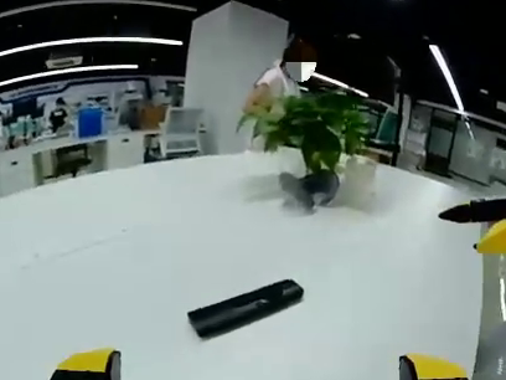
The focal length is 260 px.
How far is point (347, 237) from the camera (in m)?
0.527
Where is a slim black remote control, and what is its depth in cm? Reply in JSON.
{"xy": [247, 307], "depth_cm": 30.3}
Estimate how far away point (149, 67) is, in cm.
403.9
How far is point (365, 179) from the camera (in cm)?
66.3
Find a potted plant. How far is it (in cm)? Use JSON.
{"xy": [315, 142], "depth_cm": 66.9}
